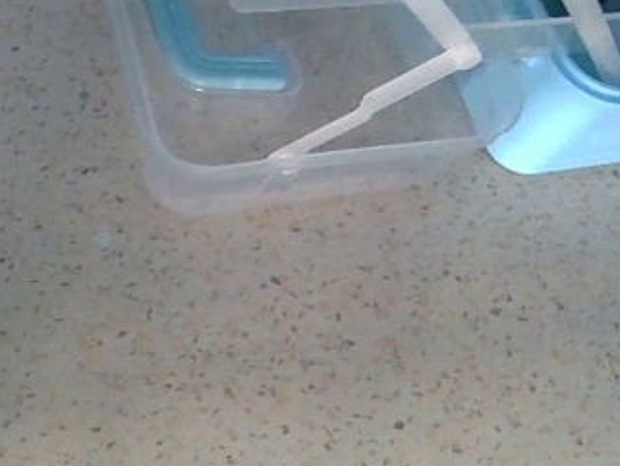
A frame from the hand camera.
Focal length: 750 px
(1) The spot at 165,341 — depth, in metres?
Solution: 0.284
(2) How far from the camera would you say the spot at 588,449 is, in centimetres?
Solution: 31.7
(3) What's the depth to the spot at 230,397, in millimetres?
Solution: 282
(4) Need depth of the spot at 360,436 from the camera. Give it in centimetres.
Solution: 29.1
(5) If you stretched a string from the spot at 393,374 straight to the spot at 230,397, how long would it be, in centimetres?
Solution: 6.8
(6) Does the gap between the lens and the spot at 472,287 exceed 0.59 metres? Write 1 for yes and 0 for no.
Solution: 0
